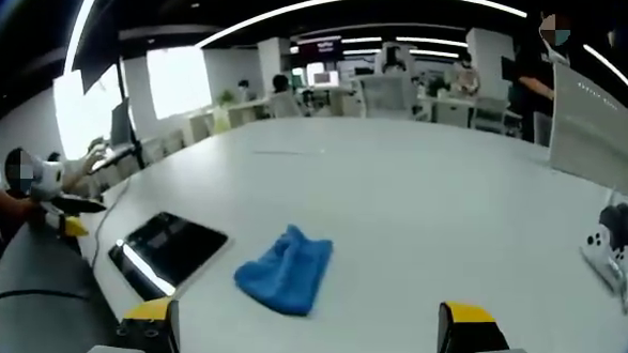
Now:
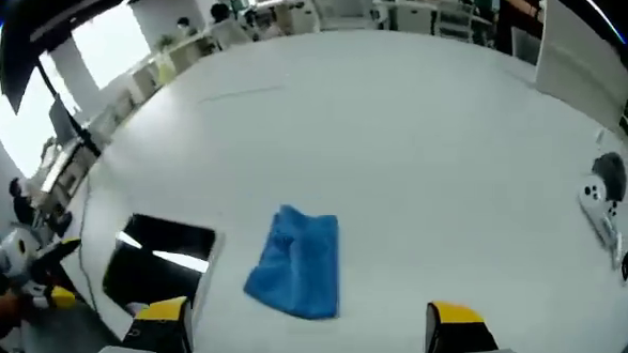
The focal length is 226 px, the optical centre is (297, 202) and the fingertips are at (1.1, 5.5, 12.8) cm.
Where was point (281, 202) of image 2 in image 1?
[289, 223]
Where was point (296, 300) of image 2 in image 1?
[275, 290]
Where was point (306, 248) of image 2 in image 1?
[297, 257]
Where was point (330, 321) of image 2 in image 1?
[299, 317]
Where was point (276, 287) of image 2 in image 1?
[260, 278]
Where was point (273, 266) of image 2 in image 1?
[264, 265]
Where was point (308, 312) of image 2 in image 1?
[281, 304]
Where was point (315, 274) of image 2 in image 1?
[296, 277]
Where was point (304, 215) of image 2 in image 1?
[306, 237]
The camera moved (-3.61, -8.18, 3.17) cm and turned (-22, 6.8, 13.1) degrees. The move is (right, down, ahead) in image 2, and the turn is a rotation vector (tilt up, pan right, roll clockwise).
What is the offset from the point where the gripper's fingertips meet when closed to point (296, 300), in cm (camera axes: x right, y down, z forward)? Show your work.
Same point in image 1: (275, 290)
Lens distortion: small
Without the rotation = (275, 290) rotated by (22, -6.8, -13.1) degrees = (260, 206)
Shift in y = 206 - 300 = -94 px
Pixels from centre = 206 - 202 = 4 px
Depth = (focal length · move down - pixels from centre · move ahead) / shift = (226 · (-8.18) - 4 · 3.17) / (-94) = (-1848.68 - 12.68) / (-94) = -1861.36 / (-94) = 19.8 cm
Right of the camera ≈ 0.0 cm
Down from the camera ≈ 9.2 cm
From the fingertips = (right, down, depth) - fingertips = (0.0, 9.2, 19.8) - (1.1, 5.5, 12.8) = (-1.1, 3.7, 7.0) cm
Between the fingers? no
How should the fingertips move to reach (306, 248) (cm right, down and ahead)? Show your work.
Same point in image 1: (297, 257)
Lens distortion: small
Without the rotation = (297, 257) rotated by (22, -6.8, -13.1) degrees = (273, 171)
Shift in y = 171 - 248 = -77 px
Pixels from centre = 171 - 202 = -31 px
Depth = (focal length · move down - pixels from centre · move ahead) / shift = (226 · (-8.18) - (-31) · 3.17) / (-77) = (-1848.68 - (-98.27)) / (-77) = -1750.41 / (-77) = 22.7 cm
Right of the camera = (x - centre x) · depth / focal length = (306 - 297) · 22.7 / 226 = 0.9 cm
Down from the camera = (y - centre y) · depth / focal length = (248 - 202) · 22.7 / 226 = 4.6 cm
From the fingertips = (right, down, depth) - fingertips = (0.9, 4.6, 22.7) - (1.1, 5.5, 12.8) = (-0.2, -0.9, 9.9) cm
Between the fingers? no
